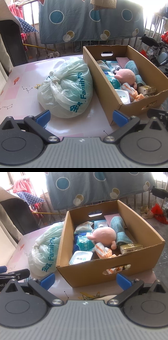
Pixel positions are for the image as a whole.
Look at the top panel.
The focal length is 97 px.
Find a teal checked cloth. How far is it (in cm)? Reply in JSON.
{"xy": [134, 69], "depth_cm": 41.3}
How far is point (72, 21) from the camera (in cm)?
117.6
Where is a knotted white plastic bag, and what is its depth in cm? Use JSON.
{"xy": [66, 90], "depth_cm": 33.2}
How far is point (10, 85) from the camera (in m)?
0.475
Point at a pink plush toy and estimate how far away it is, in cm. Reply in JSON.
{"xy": [126, 76], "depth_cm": 37.5}
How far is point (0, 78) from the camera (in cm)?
44.7
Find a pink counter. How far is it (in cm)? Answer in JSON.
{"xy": [20, 82], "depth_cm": 48.4}
